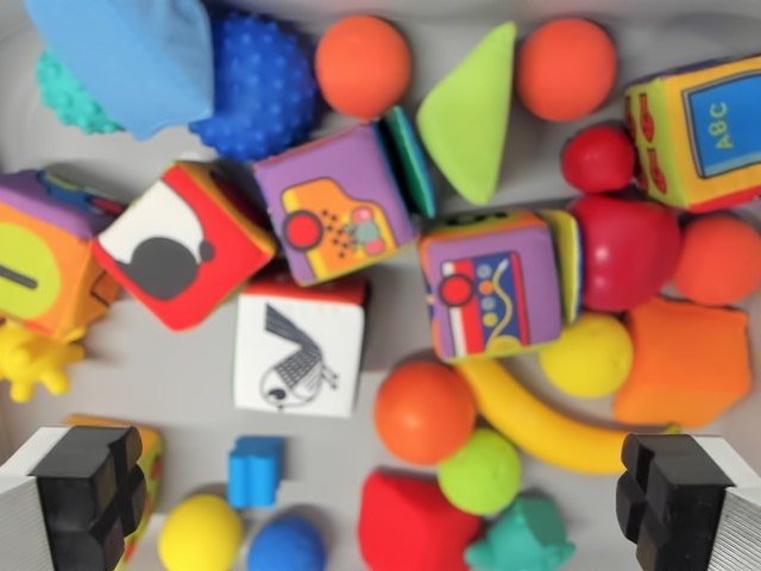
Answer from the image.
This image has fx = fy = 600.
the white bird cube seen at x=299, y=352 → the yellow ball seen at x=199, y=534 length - 17.6 cm
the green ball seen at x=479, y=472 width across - 6.0 cm
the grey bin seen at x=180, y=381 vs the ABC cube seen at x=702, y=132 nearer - the ABC cube
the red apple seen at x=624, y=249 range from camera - 37.4 cm
